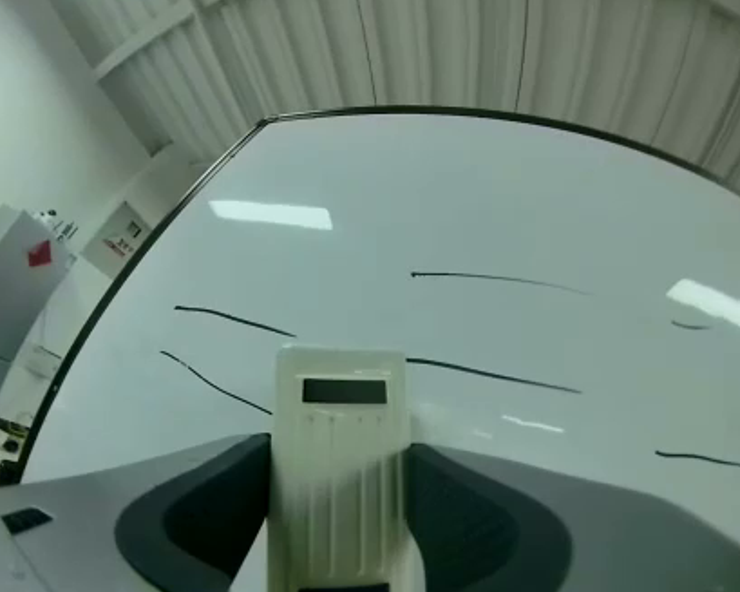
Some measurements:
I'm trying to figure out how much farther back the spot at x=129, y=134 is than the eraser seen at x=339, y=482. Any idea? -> 153.9 cm
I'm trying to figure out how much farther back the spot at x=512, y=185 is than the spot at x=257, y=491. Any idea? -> 12.8 cm
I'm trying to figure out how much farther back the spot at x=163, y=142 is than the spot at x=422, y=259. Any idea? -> 171.5 cm
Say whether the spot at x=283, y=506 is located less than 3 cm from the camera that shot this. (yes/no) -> No
